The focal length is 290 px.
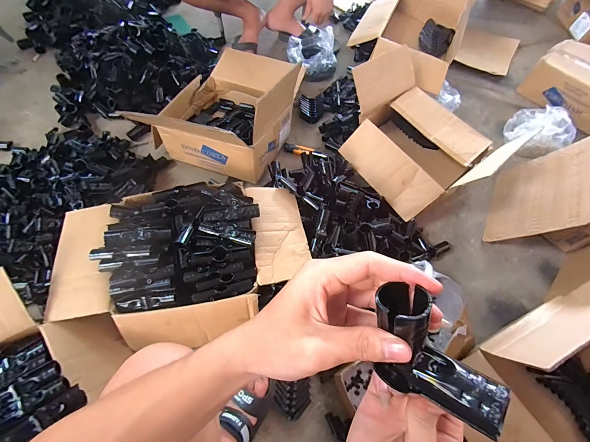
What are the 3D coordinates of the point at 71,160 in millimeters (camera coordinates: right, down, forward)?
(-669, -182, 857)

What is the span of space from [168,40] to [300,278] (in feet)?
3.925

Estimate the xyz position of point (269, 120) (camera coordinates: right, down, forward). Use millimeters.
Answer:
(-72, -286, 817)

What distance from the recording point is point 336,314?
241 mm

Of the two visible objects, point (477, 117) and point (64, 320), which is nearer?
point (64, 320)

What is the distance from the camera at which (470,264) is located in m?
0.866

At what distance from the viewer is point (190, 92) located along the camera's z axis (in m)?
0.975

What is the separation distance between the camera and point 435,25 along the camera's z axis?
1.243 m

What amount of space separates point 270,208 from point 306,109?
53.8 cm

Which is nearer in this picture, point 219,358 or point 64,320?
point 219,358

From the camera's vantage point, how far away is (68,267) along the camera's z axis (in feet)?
2.073

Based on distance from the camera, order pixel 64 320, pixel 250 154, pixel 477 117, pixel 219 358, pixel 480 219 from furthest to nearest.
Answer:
pixel 477 117, pixel 480 219, pixel 250 154, pixel 64 320, pixel 219 358

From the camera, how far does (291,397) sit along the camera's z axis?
646mm

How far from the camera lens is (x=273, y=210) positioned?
0.744 meters

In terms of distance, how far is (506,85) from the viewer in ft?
4.177

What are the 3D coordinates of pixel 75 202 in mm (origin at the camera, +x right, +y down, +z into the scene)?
(-561, -47, 735)

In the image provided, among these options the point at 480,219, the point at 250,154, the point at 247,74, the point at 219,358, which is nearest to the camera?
the point at 219,358

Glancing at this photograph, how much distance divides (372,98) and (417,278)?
80.5cm

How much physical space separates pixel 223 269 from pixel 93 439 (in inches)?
16.99

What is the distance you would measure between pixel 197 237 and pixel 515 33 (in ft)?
6.531

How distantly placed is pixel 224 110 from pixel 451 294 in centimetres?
89.9

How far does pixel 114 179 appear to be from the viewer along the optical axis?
81.2 centimetres
